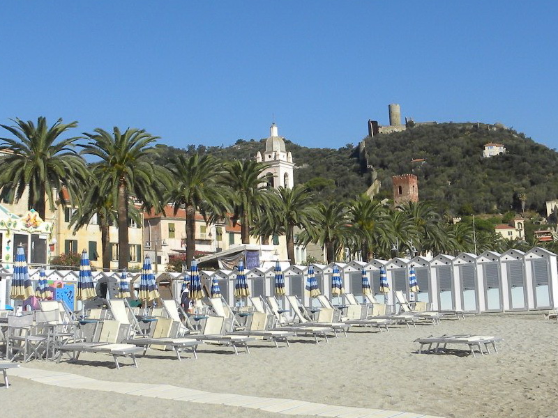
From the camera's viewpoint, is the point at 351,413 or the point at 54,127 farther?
the point at 54,127

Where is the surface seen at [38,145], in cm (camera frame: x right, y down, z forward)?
(-961, -255, 3192)

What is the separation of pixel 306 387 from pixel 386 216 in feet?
131

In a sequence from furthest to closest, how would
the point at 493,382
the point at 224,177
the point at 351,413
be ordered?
the point at 224,177
the point at 493,382
the point at 351,413

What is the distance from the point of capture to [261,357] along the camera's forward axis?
13.0m

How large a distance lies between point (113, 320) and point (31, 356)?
1.32m

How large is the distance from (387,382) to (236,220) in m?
28.5

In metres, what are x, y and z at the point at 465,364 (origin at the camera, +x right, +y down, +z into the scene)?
(2.72, 2.27, 11.56)

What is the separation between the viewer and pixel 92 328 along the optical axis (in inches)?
568

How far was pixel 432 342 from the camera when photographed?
13.1 meters

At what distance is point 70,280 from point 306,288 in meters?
8.84

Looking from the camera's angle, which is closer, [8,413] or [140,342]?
[8,413]

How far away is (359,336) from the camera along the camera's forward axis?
17.6m

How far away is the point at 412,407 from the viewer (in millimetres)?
7768

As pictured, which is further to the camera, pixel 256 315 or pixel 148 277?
pixel 148 277

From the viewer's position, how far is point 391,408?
7724mm

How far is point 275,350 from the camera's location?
1426 cm

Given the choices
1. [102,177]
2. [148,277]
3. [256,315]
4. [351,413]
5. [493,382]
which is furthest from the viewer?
[102,177]

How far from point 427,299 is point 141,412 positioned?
20712 millimetres

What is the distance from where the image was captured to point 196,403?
7.89 m

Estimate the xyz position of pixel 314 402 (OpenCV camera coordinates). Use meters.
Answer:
(0.37, 1.99, 8.17)

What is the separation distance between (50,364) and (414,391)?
5.72 m

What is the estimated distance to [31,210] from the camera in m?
32.8
